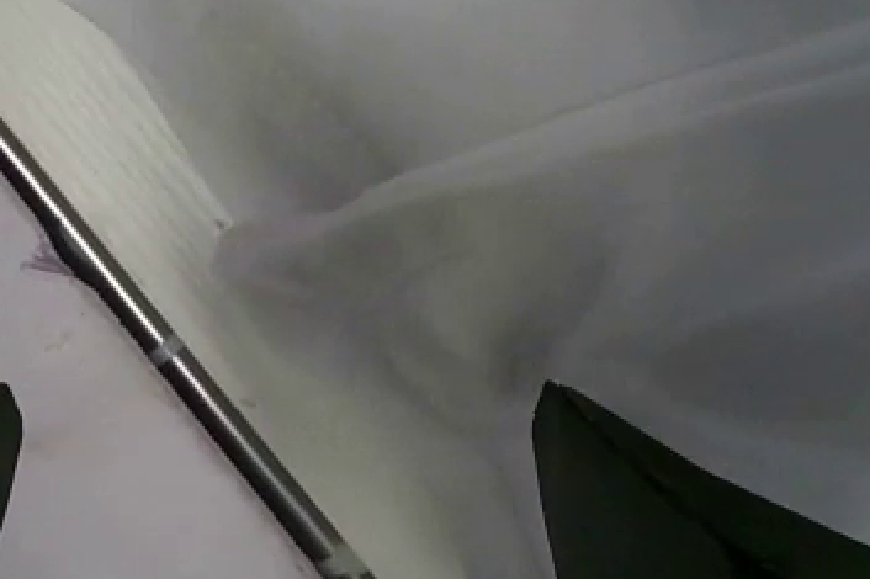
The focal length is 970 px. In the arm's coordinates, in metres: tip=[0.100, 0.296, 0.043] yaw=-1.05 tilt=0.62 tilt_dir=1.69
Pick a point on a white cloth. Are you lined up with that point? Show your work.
White cloth: pixel (619, 43)
Where the gripper would land, going straight down: (370, 304)
Offset right in the picture ≈ 0.035 m
Offset up in the picture ≈ 0.056 m
Picture right, in the arm's axes = (cos(yaw), sin(yaw)) = (cos(-1.05), sin(-1.05)) = (0.498, -0.867)
Picture up, in the arm's axes = (-sin(yaw), cos(yaw)) = (0.867, 0.498)
Move = offset right * picture right + offset up * picture up = 0.035 * (0.498, -0.867) + 0.056 * (0.867, 0.498) = (0.066, -0.002) m
Goal = tip + move = (0.100, 0.296) + (0.066, -0.002) = (0.166, 0.294) m
Distance to move = sqrt(0.066^2 + (-0.002)^2) = 0.066 m
Lined up (within 0.02 m)? 0.066 >= 0.02, so no
